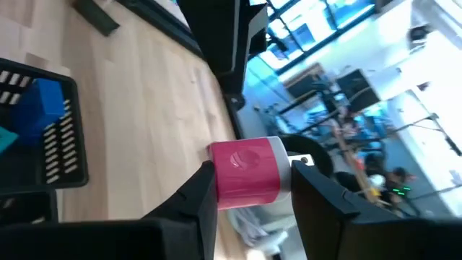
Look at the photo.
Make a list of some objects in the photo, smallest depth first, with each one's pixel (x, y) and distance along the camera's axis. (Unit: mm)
1. black plastic basket: [36, 207]; 166 mm
2. blue block: [42, 105]; 184 mm
3. black plastic basket: [59, 161]; 205 mm
4. black monitor: [356, 87]; 2989 mm

